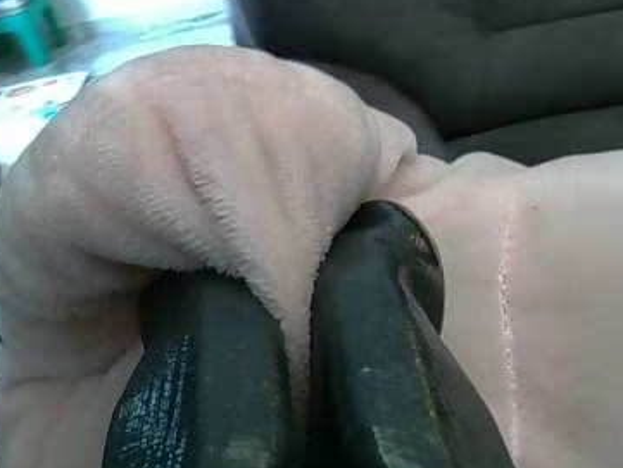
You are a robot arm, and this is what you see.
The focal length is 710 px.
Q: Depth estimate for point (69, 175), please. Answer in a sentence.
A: It's roughly 3.1 in from the lens.
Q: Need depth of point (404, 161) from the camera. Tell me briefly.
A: 5.0 in or so.
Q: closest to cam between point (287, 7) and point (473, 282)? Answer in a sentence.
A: That would be point (473, 282).
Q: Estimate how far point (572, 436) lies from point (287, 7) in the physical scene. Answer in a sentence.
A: I get 34.1 in.
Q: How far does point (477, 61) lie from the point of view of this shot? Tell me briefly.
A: 36.3 in or so.
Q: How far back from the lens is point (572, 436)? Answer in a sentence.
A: It's 3.9 in away.
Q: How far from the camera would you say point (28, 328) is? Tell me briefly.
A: Roughly 4.2 in.
